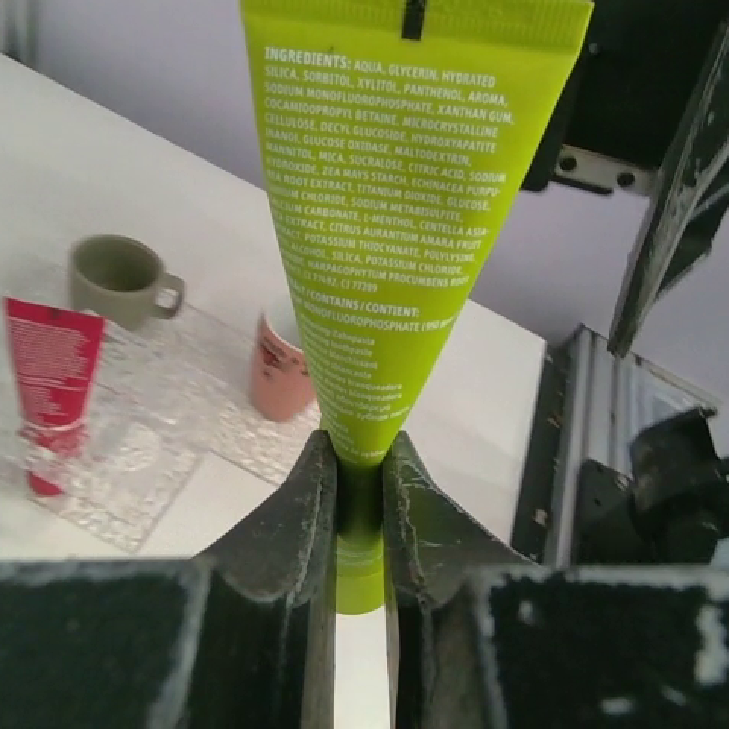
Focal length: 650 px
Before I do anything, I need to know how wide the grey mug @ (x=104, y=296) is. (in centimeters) 8.6cm
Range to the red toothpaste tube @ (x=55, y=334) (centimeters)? 31.3cm
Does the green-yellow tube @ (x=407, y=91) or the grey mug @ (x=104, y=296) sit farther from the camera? the grey mug
